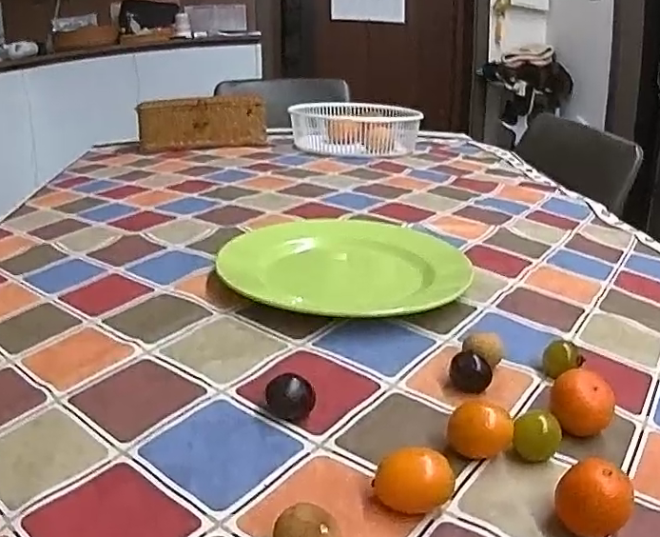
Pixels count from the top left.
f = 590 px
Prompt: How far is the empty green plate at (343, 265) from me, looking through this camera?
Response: Approx. 538 mm.

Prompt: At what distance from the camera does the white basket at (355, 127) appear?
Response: Approx. 1021 mm.

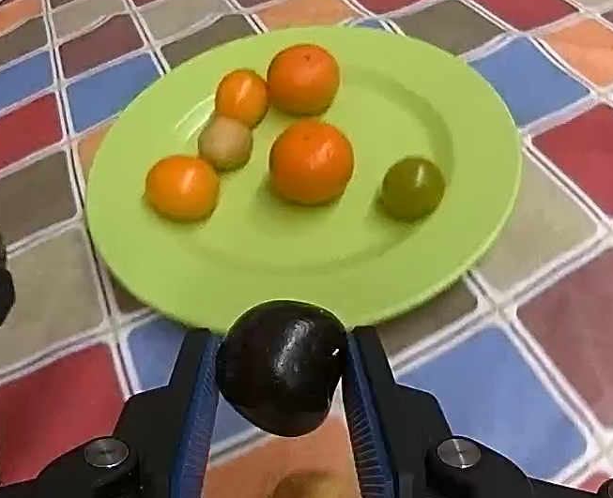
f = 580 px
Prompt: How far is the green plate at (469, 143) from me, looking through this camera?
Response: Approx. 278 mm.

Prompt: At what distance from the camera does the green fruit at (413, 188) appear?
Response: Approx. 252 mm.

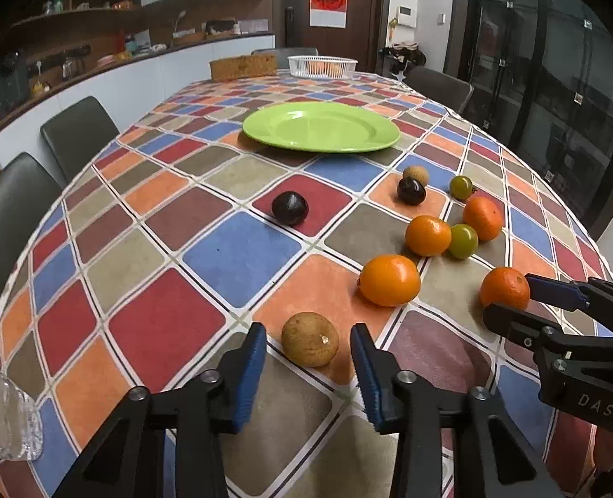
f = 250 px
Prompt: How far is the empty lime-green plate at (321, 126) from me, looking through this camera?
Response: Approx. 351 mm.

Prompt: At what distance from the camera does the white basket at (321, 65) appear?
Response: Approx. 717 mm.

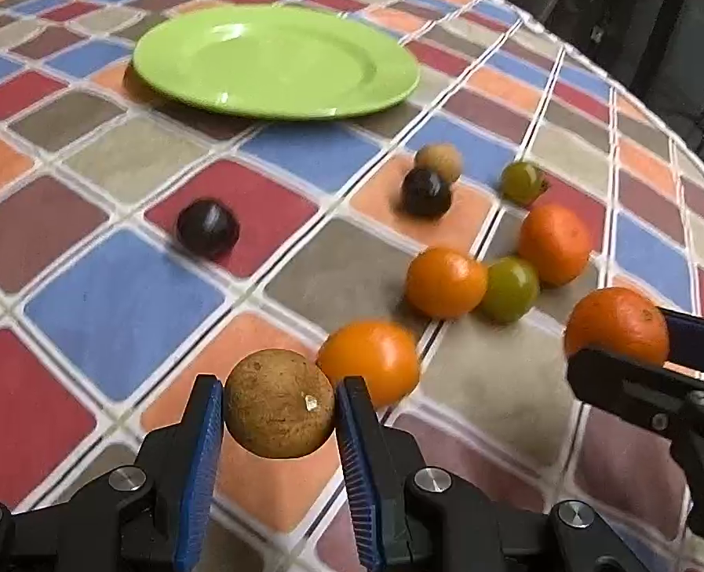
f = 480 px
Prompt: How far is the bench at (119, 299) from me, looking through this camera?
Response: Approx. 188 mm.

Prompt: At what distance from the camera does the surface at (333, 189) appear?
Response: Approx. 261 mm.

